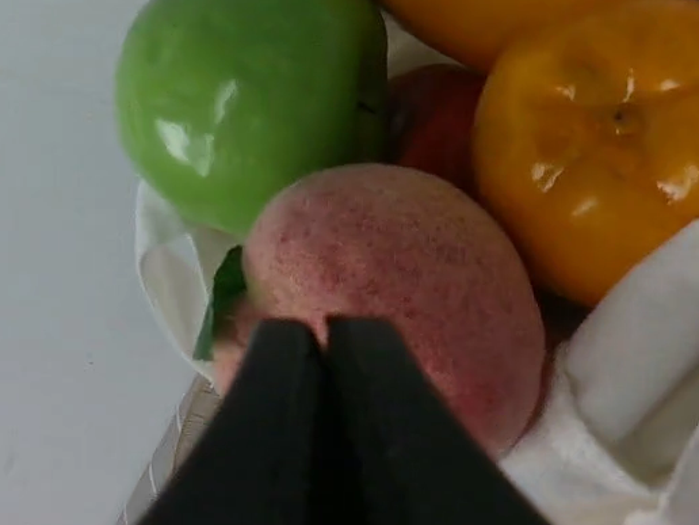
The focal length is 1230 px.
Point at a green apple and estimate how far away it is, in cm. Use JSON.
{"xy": [248, 83], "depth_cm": 31.5}
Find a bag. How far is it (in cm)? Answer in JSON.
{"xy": [657, 463], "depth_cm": 27.6}
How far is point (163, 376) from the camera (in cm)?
80.0
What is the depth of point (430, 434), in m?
0.091
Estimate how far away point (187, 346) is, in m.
0.388
